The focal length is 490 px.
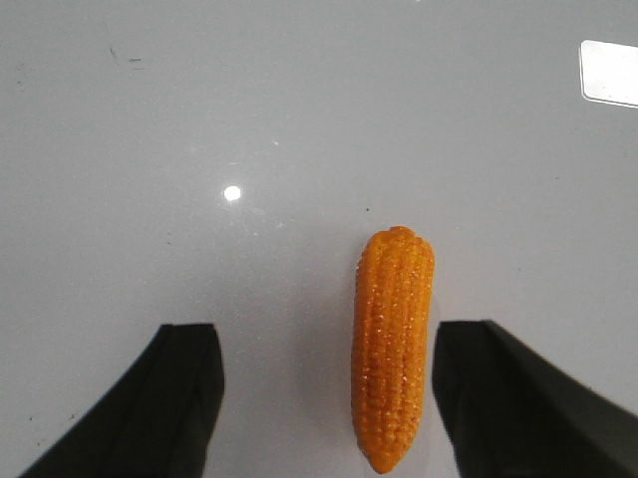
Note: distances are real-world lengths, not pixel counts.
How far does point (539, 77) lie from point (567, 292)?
7.54 inches

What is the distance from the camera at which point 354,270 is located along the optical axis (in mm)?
333

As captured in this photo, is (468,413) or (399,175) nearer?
(468,413)

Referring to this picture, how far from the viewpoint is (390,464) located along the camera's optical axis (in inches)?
10.12

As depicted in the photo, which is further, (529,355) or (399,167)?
(399,167)

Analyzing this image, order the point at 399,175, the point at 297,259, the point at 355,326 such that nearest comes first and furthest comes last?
the point at 355,326, the point at 297,259, the point at 399,175

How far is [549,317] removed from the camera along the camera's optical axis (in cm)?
32.0

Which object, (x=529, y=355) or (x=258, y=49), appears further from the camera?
(x=258, y=49)

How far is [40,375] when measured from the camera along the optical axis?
0.980 feet

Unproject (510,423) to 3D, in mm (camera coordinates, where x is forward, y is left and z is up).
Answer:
(84, -33, -33)

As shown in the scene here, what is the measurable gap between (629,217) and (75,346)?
1.264ft

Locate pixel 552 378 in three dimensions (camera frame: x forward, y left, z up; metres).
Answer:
(0.084, -0.040, -0.026)

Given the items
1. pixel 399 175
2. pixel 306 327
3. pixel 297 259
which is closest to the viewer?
pixel 306 327

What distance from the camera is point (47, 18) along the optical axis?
43.9cm

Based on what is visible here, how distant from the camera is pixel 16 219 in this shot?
1.135 feet

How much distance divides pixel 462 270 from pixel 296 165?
14.2 cm

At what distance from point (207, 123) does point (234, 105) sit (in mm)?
28

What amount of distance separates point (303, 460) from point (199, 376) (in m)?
0.215

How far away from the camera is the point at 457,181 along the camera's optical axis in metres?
0.367

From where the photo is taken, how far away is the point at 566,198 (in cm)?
36.1

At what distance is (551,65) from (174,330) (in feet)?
1.389

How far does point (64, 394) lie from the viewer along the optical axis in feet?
0.965

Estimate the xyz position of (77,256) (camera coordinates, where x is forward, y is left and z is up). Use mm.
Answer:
(334, 161, -20)
